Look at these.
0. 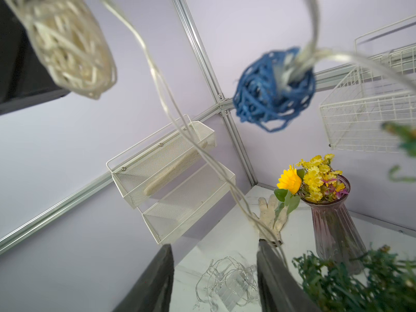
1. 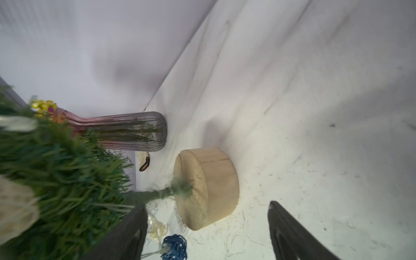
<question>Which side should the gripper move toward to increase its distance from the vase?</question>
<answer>right</answer>
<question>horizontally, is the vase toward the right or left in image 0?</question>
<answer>right</answer>
